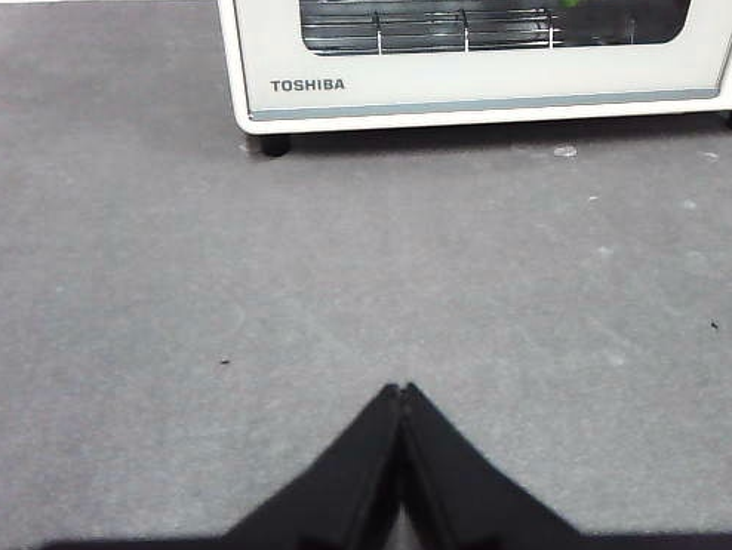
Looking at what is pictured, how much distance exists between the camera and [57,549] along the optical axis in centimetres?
5.9

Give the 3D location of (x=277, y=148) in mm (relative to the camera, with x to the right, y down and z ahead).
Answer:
(-55, -80, 427)

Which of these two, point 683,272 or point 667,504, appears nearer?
point 667,504

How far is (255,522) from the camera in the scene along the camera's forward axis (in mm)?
83

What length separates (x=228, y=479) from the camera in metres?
0.244

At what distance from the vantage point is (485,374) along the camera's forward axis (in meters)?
0.280

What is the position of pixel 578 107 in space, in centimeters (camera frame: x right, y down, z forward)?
(13.0, -10.3, 40.6)

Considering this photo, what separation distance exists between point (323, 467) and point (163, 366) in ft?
0.684

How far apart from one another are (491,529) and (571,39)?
366mm

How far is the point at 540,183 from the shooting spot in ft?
1.314

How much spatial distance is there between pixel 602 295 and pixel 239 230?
0.627 feet

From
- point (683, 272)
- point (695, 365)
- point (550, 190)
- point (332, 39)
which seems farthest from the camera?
point (550, 190)

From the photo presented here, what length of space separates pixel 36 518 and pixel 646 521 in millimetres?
207

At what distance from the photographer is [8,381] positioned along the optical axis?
283mm

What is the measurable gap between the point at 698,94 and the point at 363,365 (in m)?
0.287

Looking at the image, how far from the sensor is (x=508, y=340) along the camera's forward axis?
0.296 m

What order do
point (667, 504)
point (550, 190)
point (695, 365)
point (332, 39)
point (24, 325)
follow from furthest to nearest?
point (550, 190)
point (332, 39)
point (24, 325)
point (695, 365)
point (667, 504)

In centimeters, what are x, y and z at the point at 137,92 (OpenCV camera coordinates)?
(-16.9, -13.5, 50.9)

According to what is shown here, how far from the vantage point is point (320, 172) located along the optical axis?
0.414 m

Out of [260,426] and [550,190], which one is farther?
[550,190]

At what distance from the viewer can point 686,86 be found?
0.408 m

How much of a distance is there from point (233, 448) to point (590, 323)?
0.165 m

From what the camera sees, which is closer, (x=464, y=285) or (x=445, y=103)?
(x=464, y=285)
